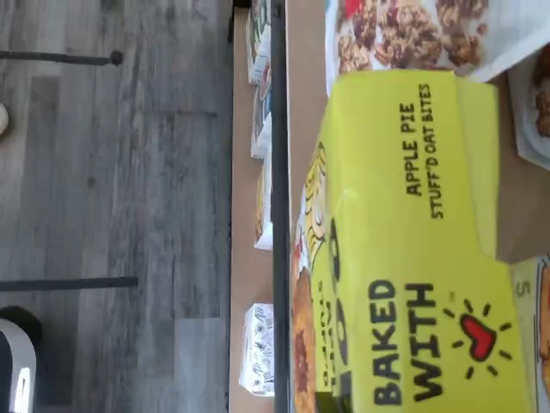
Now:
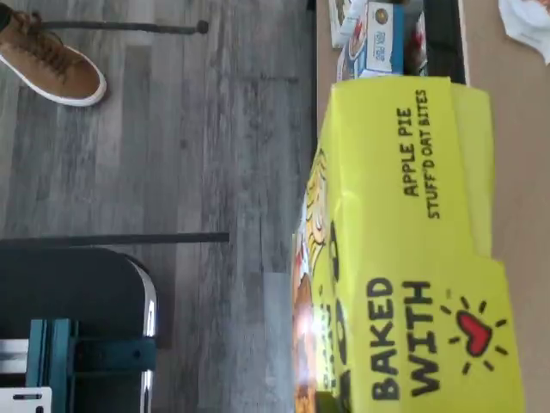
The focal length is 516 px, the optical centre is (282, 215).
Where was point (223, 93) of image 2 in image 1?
[136, 128]
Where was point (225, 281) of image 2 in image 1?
[132, 330]
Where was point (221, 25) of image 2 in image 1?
[136, 56]
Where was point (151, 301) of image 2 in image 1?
[24, 367]
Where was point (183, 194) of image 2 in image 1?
[89, 235]
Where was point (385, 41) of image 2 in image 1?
hidden
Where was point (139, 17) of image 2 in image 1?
[48, 47]
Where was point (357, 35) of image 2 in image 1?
[265, 76]
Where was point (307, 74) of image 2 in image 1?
[226, 109]
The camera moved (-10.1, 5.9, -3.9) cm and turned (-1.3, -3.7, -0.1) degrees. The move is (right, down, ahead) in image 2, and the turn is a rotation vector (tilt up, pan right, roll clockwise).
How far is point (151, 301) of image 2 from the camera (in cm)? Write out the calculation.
In image 1: (24, 367)
Lens distortion: small
With the camera's turn undone = (24, 367) rotated by (1.3, 3.7, 0.1) degrees = (66, 350)
Parallax in x = 66 - 151 = -85 px
Pixels from centre = 66 - 282 = -216 px
Depth = (focal length * move right - pixels from centre * move ahead) / parallax = (516 * (-10.1) - (-216) * (-3.9)) / (-85) = (-5211.6 - 842.4) / (-85) = -6054 / (-85) = 71.2 cm
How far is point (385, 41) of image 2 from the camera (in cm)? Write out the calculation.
In image 1: hidden, so can't triangulate
Depth ~ 84.9 cm
